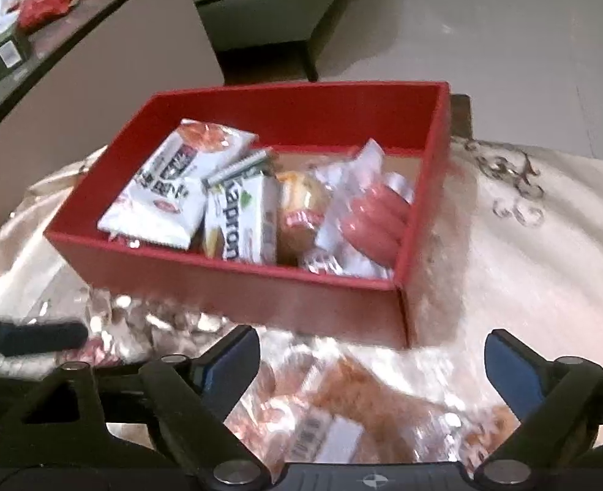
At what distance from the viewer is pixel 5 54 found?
475mm

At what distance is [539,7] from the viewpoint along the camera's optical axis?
3.376 feet

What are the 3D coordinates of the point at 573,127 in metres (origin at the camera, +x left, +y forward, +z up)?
(-0.492, 0.712, 0.219)

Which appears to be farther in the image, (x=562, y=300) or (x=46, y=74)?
(x=46, y=74)

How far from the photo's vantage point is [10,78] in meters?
0.48

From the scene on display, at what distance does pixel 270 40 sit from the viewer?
0.91 metres

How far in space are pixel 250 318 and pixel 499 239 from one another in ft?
0.58

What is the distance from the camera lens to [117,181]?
393mm

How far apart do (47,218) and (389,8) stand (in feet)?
3.69

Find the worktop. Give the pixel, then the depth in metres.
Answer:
(548, 258), 0.274 metres

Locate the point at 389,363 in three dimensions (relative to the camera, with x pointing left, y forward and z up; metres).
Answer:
(-0.051, 0.263, -0.070)

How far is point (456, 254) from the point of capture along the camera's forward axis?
298 millimetres

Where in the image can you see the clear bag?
(339, 422)

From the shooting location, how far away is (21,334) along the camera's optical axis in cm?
19.7

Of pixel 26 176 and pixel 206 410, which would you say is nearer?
pixel 206 410

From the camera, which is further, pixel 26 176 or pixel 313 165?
pixel 26 176

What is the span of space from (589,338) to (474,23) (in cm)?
105.7

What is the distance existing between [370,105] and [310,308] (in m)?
0.18

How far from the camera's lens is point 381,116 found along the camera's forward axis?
35.9 centimetres
